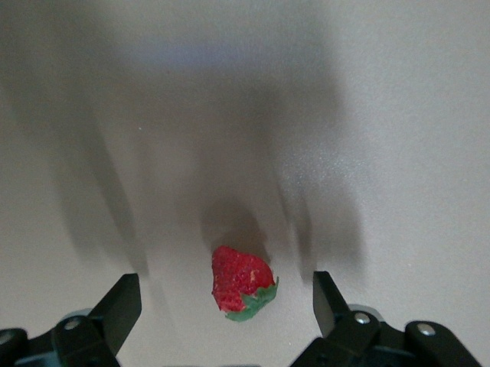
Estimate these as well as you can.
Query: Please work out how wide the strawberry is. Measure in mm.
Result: 35
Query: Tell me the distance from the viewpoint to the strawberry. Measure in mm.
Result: 129
